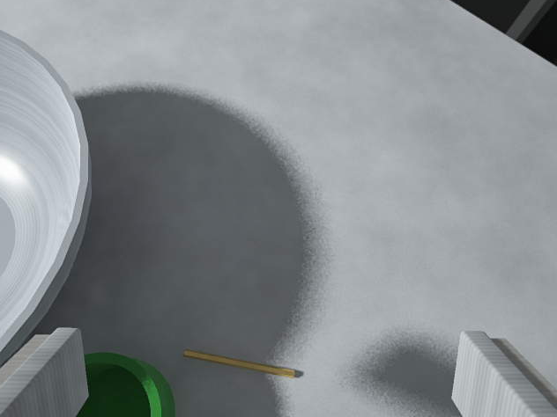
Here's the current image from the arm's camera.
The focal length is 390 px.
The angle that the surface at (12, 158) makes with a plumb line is 54 deg.
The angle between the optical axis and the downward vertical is 25 deg.
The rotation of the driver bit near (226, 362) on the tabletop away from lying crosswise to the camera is 10 deg.
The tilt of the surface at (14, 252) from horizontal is 10 deg.
